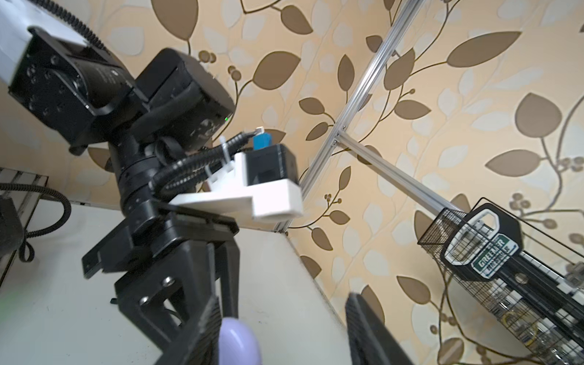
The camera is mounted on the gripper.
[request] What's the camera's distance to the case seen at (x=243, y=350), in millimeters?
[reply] Roughly 157 millimeters
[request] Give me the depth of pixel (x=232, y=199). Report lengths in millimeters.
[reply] Roughly 169 millimeters
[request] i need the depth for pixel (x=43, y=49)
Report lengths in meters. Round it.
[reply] Roughly 0.18 meters
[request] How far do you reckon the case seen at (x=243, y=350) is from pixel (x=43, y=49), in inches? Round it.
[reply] Roughly 10 inches
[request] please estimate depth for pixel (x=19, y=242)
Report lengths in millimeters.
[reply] Roughly 307 millimeters
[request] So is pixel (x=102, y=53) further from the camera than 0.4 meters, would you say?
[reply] Nope
